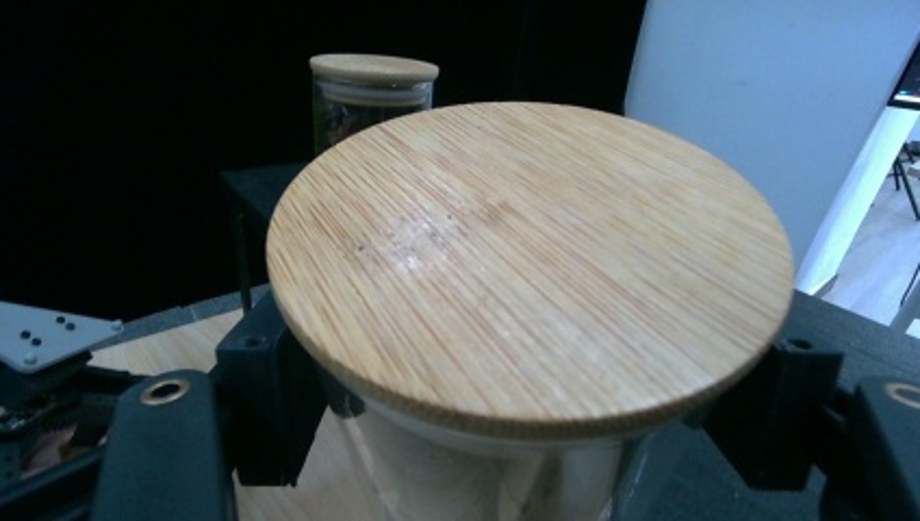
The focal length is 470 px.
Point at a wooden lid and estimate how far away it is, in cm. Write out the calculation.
Pixel: (532, 265)
Edge pixels: (267, 256), (791, 287)
Size in pixels = sqrt((791 - 267)^2 + (287 - 256)^2) = 525 px
Real size ≈ 7.4 cm
Depth = focal length * real size / size in pixels = 470 * 7.4 / 525 = 6.6 cm
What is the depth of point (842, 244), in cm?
181.8
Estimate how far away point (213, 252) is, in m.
1.16
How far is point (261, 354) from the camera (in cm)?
6.9
